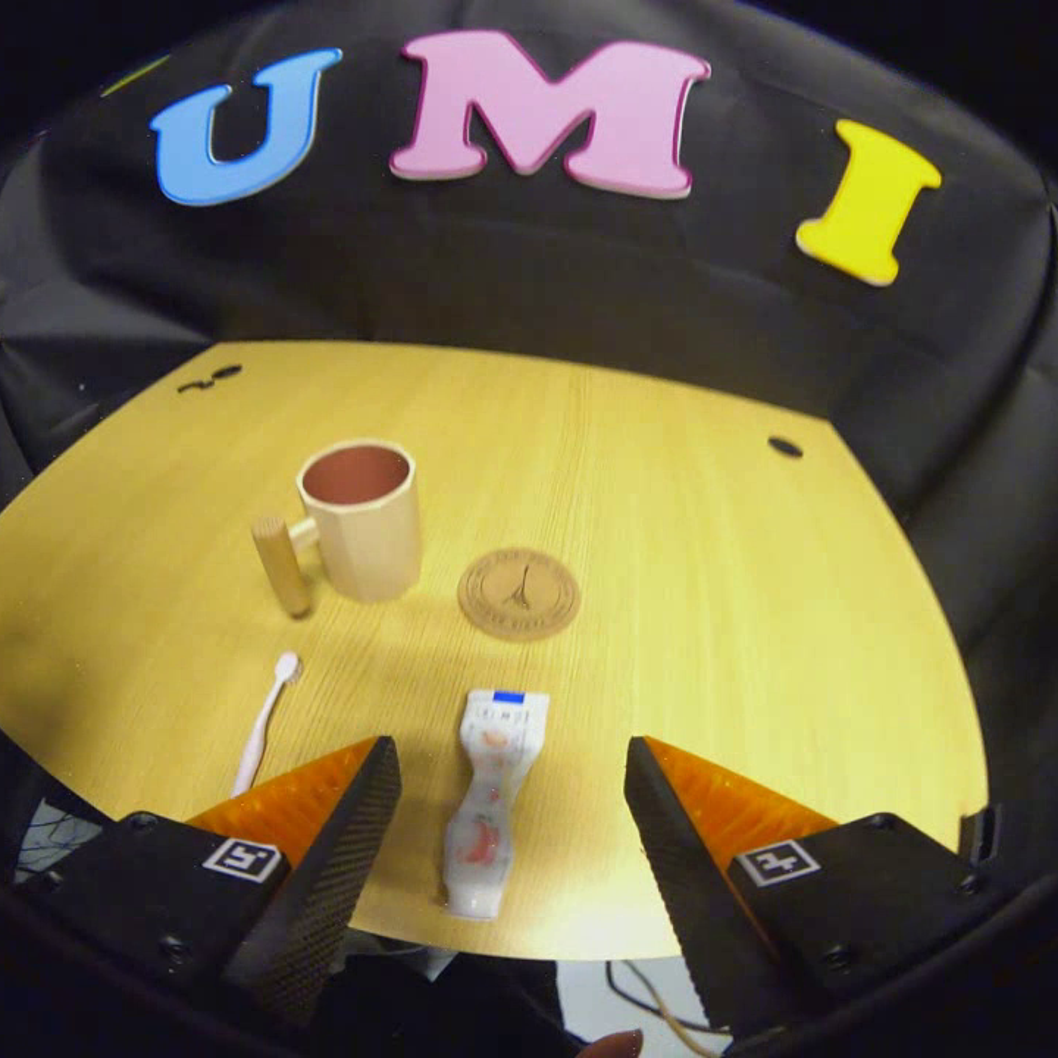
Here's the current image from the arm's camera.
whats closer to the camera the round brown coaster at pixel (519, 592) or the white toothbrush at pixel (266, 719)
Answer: The closer one is the white toothbrush.
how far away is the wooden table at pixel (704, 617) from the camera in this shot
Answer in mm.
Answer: 329 millimetres or so.
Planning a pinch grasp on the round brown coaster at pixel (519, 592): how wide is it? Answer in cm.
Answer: Looks like 8.9 centimetres.
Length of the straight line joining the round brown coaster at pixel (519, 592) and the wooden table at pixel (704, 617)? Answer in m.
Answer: It comes to 0.143 metres.
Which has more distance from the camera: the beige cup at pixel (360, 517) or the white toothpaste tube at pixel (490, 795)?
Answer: The beige cup lies farther out.
